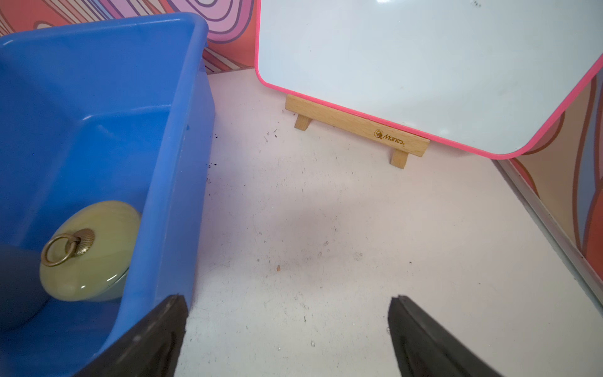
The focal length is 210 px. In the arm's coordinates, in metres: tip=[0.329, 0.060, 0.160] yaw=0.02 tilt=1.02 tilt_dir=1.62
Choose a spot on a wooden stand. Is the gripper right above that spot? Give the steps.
Wooden stand: at (407, 143)
Going straight down, the gripper lands at: (299, 320)
Gap right in the picture ≈ 0.136 m
Gap up in the picture ≈ 0.174 m
Picture right, in the arm's axes = (cos(yaw), sin(yaw)) = (cos(0.02), sin(0.02)) = (1.000, 0.020)
Picture up, in the arm's axes = (-sin(yaw), cos(yaw)) = (-0.020, 1.000)
Move = gap right × picture right + gap up × picture up = 0.136 × (1.000, 0.020) + 0.174 × (-0.020, 1.000) = (0.133, 0.177) m
Goal = tip + move = (0.329, 0.060) + (0.133, 0.177) = (0.462, 0.237) m
Length of the move = √(0.133² + 0.177²) = 0.221 m
Lined up (within 0.02 m)? 0.221 ≥ 0.02, so no
